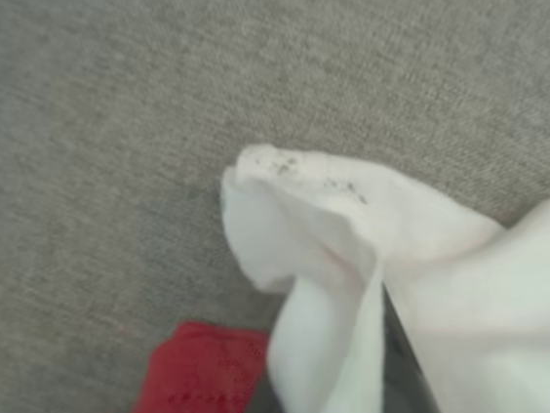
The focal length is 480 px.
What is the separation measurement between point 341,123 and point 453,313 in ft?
0.153

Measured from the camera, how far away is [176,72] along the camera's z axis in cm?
10.3

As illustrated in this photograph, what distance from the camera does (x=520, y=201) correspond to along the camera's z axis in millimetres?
102

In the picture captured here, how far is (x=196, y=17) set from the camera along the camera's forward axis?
0.104 metres

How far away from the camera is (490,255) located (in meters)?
0.097

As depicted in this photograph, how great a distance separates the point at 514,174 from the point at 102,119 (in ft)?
0.291

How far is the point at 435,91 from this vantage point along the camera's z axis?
0.341 feet

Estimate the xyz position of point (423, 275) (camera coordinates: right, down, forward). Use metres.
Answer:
(0.031, 0.014, 0.096)

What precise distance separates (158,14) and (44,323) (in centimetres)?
6.8

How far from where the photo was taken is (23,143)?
0.102 meters

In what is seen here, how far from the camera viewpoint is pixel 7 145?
4.02 inches

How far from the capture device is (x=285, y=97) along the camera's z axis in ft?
0.339

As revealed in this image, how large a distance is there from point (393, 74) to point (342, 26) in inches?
0.59

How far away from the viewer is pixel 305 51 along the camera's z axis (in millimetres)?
104

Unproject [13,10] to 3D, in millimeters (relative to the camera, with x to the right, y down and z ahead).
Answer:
(-53, -39, 104)

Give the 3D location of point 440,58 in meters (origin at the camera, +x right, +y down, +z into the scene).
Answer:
(0.036, -0.033, 0.105)

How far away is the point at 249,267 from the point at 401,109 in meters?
0.047
